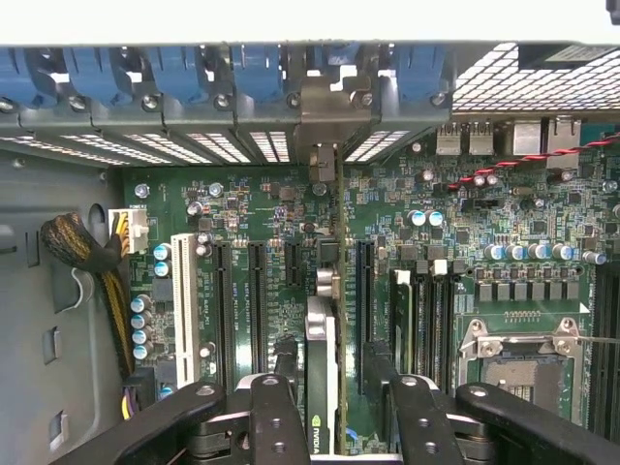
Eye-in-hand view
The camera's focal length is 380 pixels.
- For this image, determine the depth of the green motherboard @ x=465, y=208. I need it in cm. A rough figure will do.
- 22 centimeters
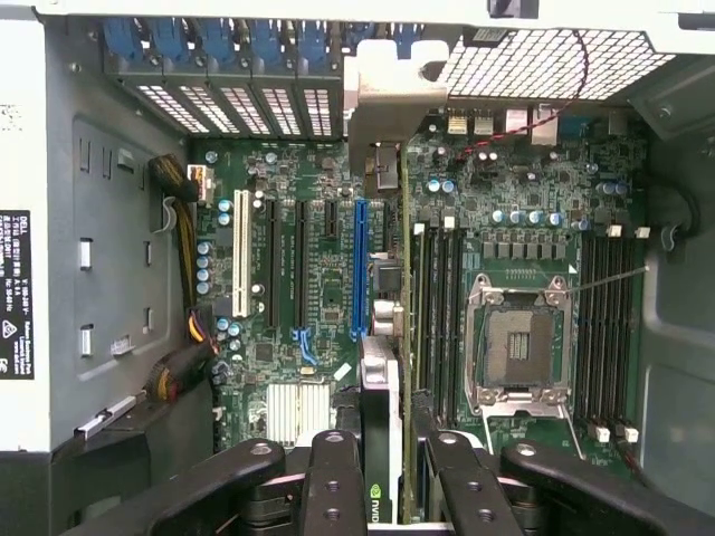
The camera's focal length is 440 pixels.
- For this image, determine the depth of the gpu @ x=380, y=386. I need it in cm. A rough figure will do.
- 13 centimeters
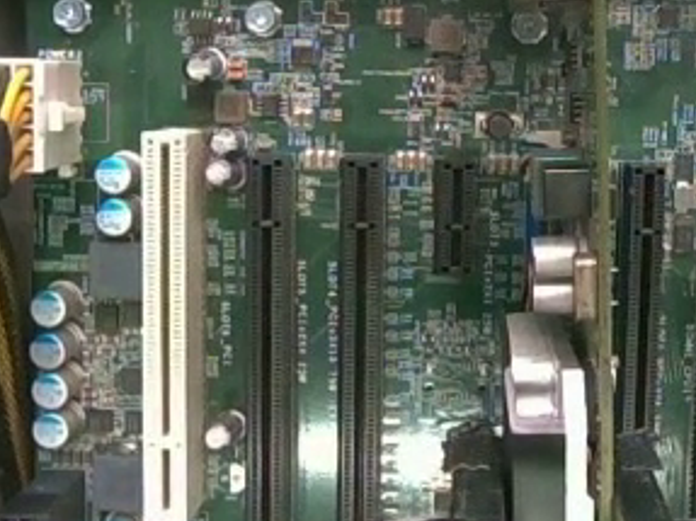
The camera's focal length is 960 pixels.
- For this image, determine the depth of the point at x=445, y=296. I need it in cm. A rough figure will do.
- 22 centimeters
